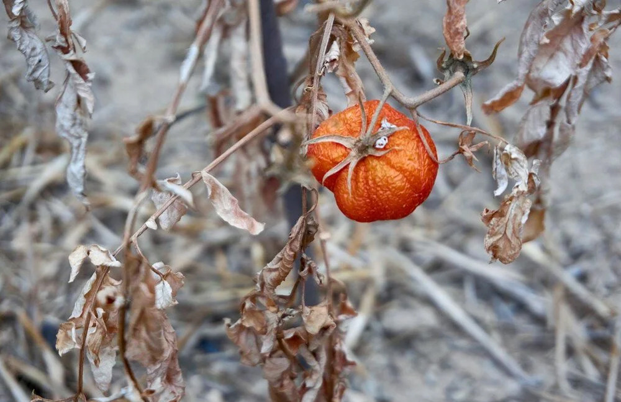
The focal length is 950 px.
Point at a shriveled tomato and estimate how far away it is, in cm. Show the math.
Pixel: (374, 162)
Edge pixels: (317, 128), (428, 196)
Size in pixels = sqrt((428 - 317)**2 + (196 - 128)**2) = 130 px
Actual size ~ 5.8 cm
Distance from the camera = focal length * actual size / size in pixels = 950 * 5.8 / 130 = 42.4 cm
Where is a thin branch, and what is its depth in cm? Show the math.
Pixel: (209, 168)
Edge pixels: (112, 253), (290, 107)
Size in pixels = sqrt((290 - 112)**2 + (253 - 107)**2) = 230 px
Actual size ~ 10.5 cm
Distance from the camera = focal length * actual size / size in pixels = 950 * 10.5 / 230 = 43.4 cm
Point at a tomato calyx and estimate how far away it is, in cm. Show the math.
Pixel: (359, 144)
Edge pixels: (322, 178), (390, 123)
Size in pixels = sqrt((390 - 322)**2 + (178 - 123)**2) = 87 px
Actual size ~ 3.8 cm
Distance from the camera = focal length * actual size / size in pixels = 950 * 3.8 / 87 = 41.5 cm
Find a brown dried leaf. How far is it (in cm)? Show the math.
Pixel: (97, 327)
Edge pixels: (98, 386), (99, 269)
Size in pixels = sqrt((99 - 98)**2 + (386 - 269)**2) = 117 px
Actual size ~ 5.5 cm
Distance from the camera = focal length * actual size / size in pixels = 950 * 5.5 / 117 = 44.7 cm
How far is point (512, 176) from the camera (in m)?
0.43
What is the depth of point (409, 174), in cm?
41.9
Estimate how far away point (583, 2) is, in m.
0.44
